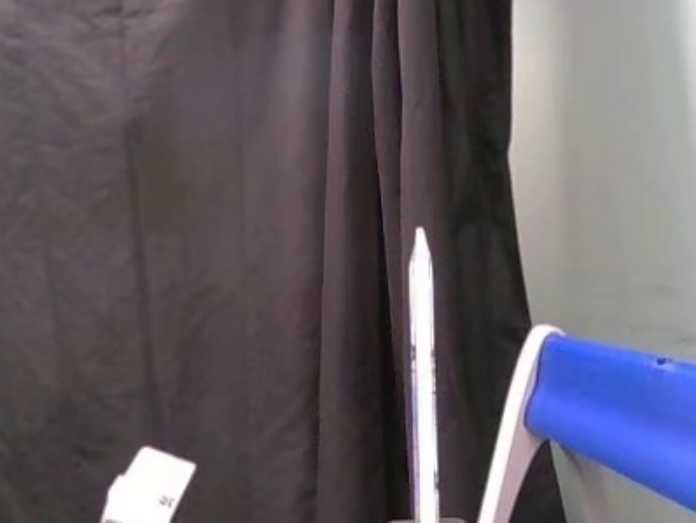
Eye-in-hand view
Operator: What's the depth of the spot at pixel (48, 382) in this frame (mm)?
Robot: ~1260mm.
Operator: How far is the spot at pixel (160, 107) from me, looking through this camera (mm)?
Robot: ~1227mm.
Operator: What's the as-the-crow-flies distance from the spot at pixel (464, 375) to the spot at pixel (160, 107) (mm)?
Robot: ~703mm.
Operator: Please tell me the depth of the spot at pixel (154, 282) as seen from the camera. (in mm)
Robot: ~1223mm.
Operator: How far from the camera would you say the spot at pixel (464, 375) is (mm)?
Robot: ~960mm.
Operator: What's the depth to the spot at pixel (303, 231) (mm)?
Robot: ~1145mm.
